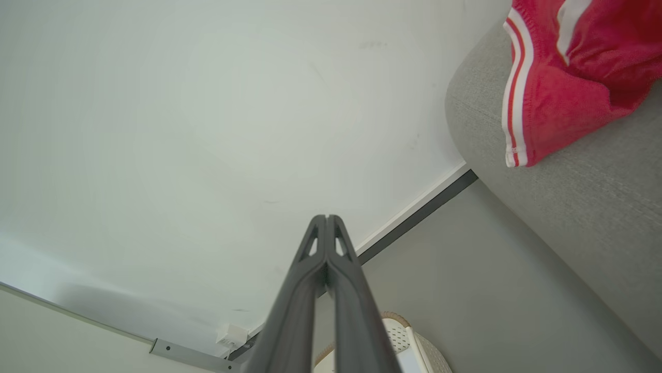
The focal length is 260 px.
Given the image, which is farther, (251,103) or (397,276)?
(397,276)

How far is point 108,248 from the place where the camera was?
2.468 ft

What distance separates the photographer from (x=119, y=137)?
56.1 cm

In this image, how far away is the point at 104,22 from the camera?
435mm

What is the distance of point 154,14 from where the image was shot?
1.431 ft

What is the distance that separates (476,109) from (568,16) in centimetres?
17.8

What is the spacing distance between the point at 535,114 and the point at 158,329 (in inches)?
51.88

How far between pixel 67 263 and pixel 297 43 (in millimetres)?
968

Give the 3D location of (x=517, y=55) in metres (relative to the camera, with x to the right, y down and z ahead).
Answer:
(0.167, -0.133, 0.212)

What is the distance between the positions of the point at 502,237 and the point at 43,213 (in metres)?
1.17

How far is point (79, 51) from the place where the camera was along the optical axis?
1.502 ft

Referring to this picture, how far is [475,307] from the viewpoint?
0.51 meters

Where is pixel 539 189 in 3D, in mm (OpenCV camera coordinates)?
(211, -17, 243)

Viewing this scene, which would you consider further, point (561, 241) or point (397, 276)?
point (397, 276)

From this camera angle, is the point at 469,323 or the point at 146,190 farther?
the point at 146,190

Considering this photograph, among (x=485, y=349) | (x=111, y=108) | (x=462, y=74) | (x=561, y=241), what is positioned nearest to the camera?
(x=561, y=241)

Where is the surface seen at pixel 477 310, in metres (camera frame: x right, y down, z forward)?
(0.304, 0.210, 0.502)

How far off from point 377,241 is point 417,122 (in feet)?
1.20

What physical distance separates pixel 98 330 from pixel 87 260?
0.716 ft

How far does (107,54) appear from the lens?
1.526 feet

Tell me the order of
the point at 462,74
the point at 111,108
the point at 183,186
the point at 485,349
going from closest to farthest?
1. the point at 462,74
2. the point at 485,349
3. the point at 111,108
4. the point at 183,186

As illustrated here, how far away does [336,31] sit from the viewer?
1.540 ft

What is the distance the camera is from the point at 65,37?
1.446 feet
